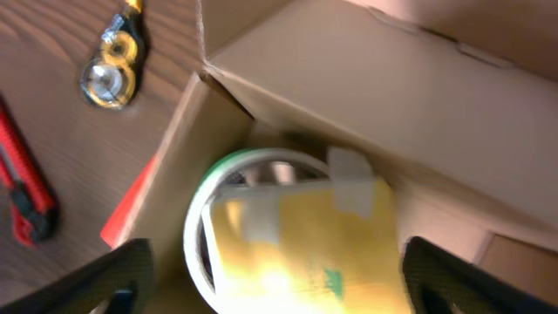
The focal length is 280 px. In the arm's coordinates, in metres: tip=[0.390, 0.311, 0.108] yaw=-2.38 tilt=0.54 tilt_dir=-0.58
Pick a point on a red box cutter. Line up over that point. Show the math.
Red box cutter: at (33, 213)
Where the gripper would land: (283, 245)
Error right in the image: about -0.214 m
Error up in the image: about 0.000 m
Image right, in the arm's axes = (cos(yaw), sin(yaw)) = (cos(-2.38), sin(-2.38)) = (-0.724, -0.690)
Image up, in the arm's axes = (-sin(yaw), cos(yaw)) = (0.690, -0.724)
Move = error right * image right + error up * image up = -0.214 * (-0.724, -0.690) + 0.000 * (0.690, -0.724) = (0.155, 0.148) m
New position = tip + move = (0.390, 0.311) + (0.155, 0.148) = (0.545, 0.459) m
Length of the move = sqrt(0.155^2 + 0.148^2) = 0.214 m
Lined up before moving (within 0.02 m)? 0.214 >= 0.02, so no
